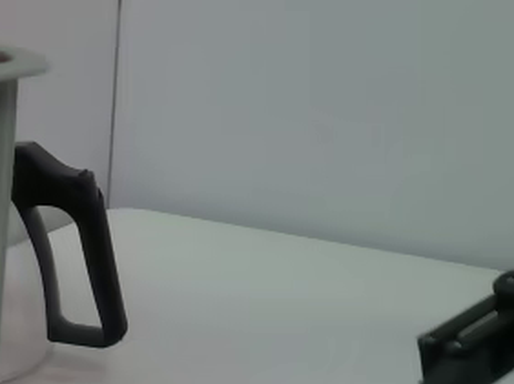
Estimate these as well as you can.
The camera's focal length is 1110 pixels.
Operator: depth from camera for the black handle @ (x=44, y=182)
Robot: It's 54.7 cm away.
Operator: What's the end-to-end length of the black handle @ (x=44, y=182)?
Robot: 10.6 cm.
